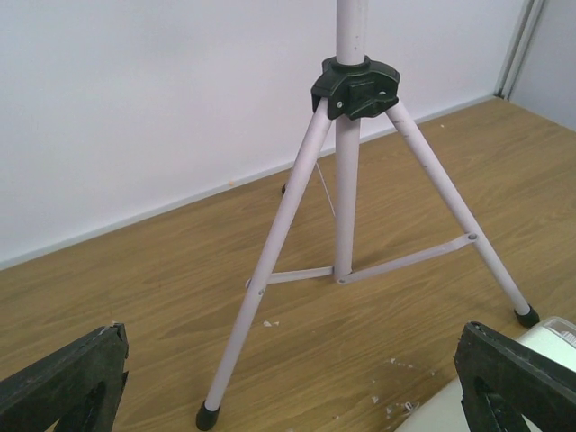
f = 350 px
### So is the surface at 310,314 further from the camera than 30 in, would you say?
No

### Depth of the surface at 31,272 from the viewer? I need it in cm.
Somewhere near 49.3 cm.

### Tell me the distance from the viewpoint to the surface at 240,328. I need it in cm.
That's 28.9 cm.

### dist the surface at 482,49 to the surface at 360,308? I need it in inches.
They're about 23.2 in apart.

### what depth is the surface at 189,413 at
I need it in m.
Maybe 0.342 m.

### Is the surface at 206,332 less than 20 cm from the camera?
No

